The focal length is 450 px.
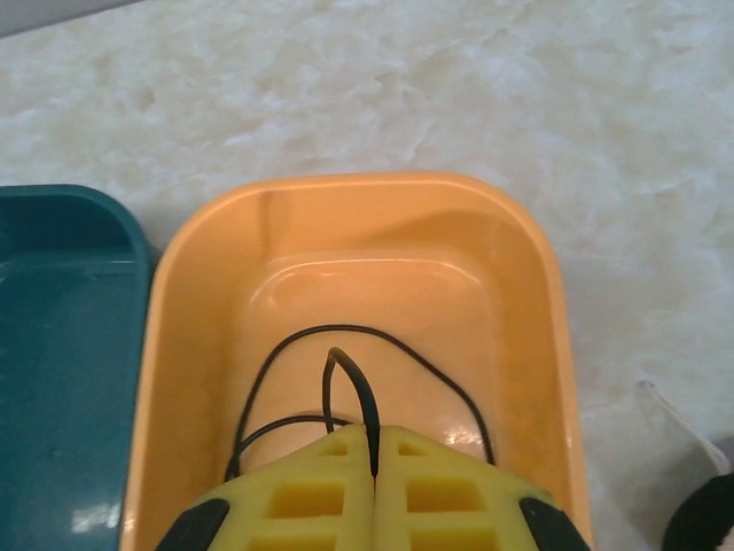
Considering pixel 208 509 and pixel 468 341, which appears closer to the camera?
pixel 208 509

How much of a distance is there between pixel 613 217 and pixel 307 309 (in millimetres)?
170

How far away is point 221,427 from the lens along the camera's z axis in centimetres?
22.3

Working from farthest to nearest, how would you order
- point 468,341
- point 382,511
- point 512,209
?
point 468,341 > point 512,209 > point 382,511

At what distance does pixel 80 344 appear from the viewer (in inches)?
9.82

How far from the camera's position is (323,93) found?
27.9cm

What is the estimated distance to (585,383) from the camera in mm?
220

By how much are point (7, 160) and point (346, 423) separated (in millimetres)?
279

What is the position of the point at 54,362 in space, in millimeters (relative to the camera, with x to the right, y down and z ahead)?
(-174, 46, 249)

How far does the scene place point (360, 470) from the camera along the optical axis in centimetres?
7.2

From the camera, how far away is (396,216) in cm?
21.0

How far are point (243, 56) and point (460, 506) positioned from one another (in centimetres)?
30.2

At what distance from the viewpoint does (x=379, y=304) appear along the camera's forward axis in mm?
237

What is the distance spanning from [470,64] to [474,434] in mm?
214

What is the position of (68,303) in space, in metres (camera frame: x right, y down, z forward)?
(-0.172, 0.013, 0.256)

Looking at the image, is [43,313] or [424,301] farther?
[43,313]

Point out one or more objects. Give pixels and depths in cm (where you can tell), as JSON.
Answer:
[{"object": "orange plastic tub", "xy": [344, 181], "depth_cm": 19.0}, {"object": "thin black cable", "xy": [344, 328]}]

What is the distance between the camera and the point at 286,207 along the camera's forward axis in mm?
202
